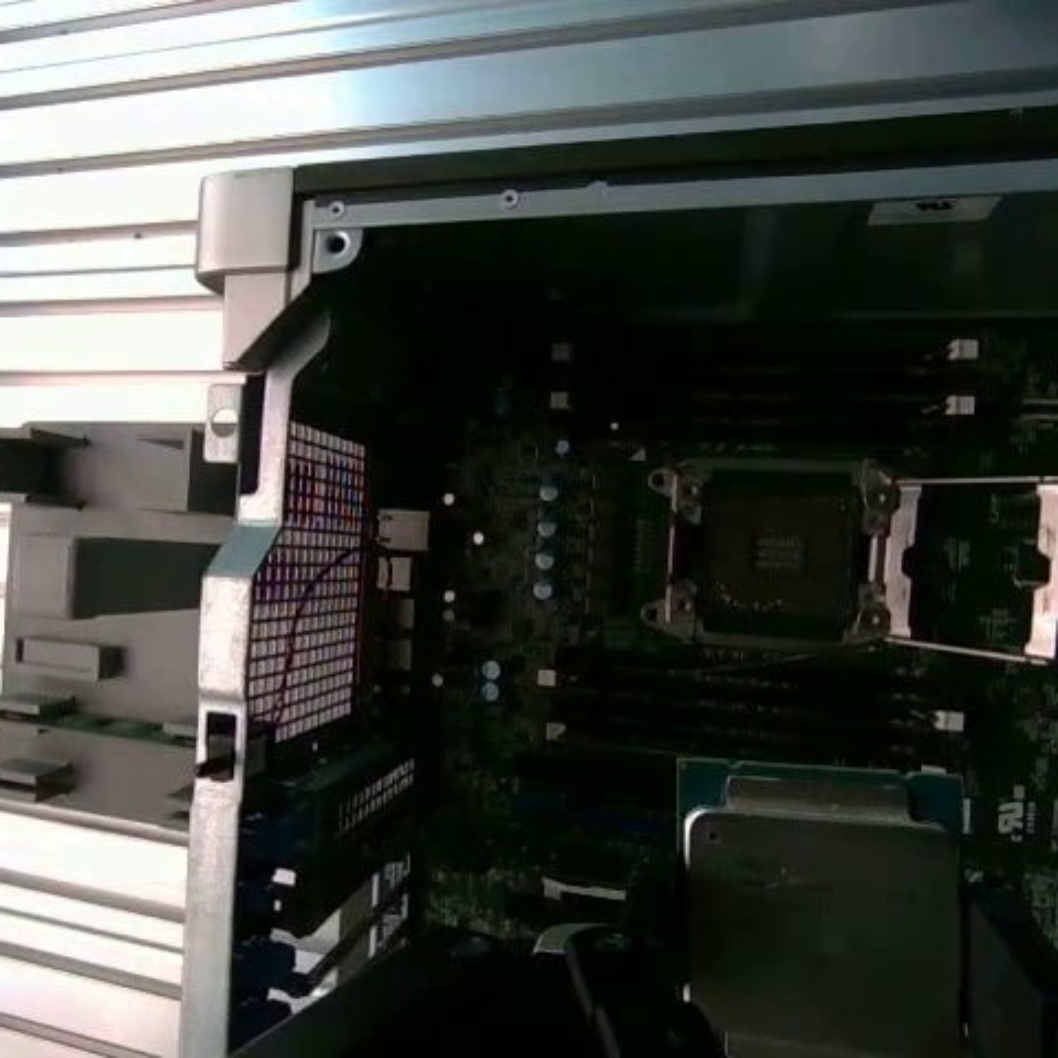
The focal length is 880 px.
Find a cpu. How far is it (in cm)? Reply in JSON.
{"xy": [821, 904], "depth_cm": 13.8}
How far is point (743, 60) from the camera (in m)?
0.358
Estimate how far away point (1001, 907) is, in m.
0.130
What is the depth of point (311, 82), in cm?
37.1
